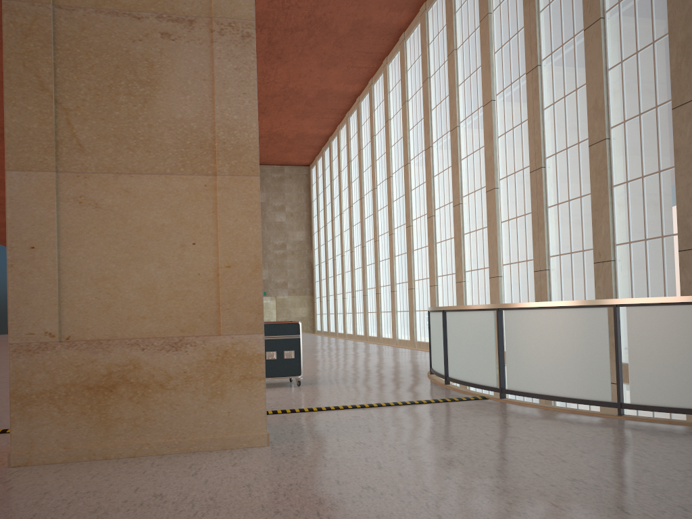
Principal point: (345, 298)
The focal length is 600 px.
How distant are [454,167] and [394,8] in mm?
9979

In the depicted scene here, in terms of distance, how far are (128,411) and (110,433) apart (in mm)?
332

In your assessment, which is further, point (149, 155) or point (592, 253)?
point (592, 253)

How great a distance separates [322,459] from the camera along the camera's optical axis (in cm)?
691

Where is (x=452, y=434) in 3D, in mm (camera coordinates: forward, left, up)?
(8061, -1435, -1835)

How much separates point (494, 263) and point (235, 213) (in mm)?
17688

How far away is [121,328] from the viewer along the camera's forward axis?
292 inches

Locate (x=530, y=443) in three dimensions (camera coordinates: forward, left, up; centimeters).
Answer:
(739, -228, -179)

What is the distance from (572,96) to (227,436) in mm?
16334

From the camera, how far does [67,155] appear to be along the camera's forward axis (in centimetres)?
734

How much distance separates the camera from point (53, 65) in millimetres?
7323

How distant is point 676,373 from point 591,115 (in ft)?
38.2

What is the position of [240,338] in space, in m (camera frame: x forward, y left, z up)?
(7.72, 1.37, -0.51)

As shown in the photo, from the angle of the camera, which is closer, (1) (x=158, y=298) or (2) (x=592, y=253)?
(1) (x=158, y=298)

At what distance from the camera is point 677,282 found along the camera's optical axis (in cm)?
1488

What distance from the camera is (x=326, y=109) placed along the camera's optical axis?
1798 inches

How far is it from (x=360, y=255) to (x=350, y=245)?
261 centimetres

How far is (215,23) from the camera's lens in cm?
778

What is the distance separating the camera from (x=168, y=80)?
764cm

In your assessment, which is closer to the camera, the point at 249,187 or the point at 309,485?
the point at 309,485

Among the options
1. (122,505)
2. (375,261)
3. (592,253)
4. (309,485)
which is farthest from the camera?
(375,261)

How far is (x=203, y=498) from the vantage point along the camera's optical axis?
558cm

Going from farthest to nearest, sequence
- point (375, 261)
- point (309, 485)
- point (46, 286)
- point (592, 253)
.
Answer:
1. point (375, 261)
2. point (592, 253)
3. point (46, 286)
4. point (309, 485)
